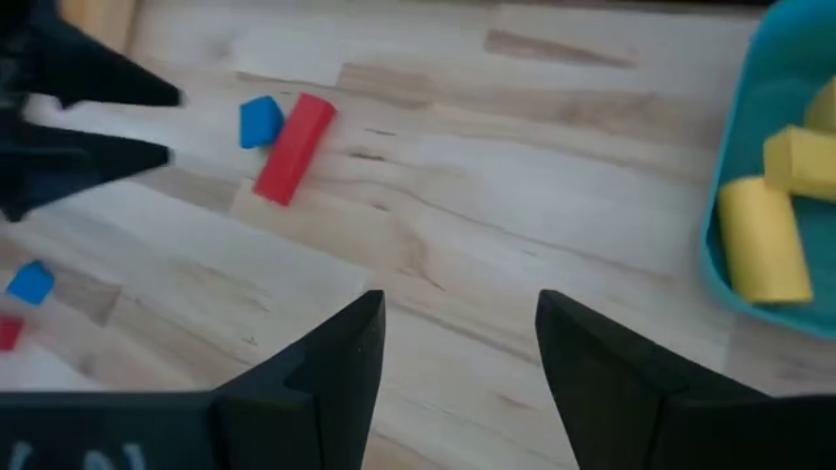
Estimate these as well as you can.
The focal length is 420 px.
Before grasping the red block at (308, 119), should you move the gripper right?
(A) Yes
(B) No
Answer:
B
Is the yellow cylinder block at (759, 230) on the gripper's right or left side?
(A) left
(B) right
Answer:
B
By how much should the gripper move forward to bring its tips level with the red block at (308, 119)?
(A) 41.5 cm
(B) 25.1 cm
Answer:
B
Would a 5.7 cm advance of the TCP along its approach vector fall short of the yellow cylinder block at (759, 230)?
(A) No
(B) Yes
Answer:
B
